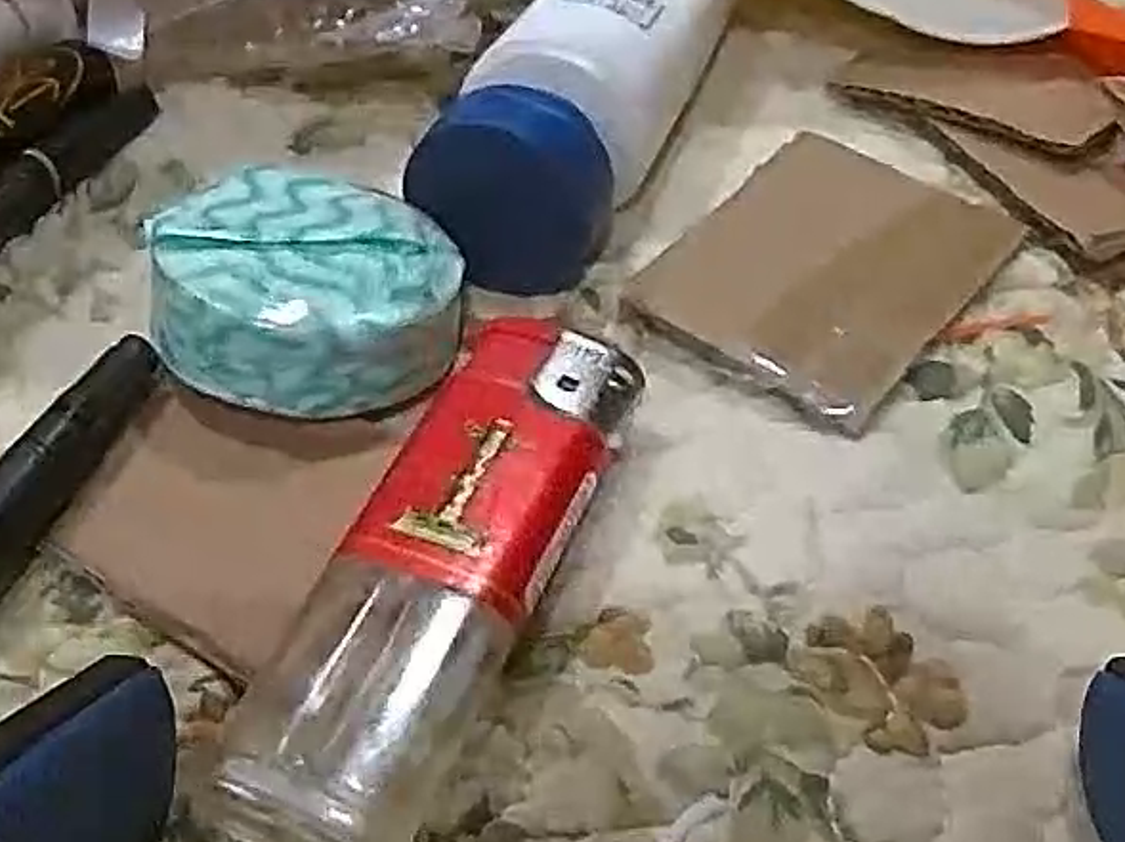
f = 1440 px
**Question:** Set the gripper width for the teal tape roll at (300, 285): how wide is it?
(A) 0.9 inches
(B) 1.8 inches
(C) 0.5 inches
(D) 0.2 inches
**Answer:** B

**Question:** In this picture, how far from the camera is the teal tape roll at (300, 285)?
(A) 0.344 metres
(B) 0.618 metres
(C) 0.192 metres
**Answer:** C

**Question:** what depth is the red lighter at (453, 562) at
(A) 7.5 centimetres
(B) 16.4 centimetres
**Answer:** B

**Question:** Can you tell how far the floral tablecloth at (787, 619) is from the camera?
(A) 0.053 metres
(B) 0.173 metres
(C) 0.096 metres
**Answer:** B

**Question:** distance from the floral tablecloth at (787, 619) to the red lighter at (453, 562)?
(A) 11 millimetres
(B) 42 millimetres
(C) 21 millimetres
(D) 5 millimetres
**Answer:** B

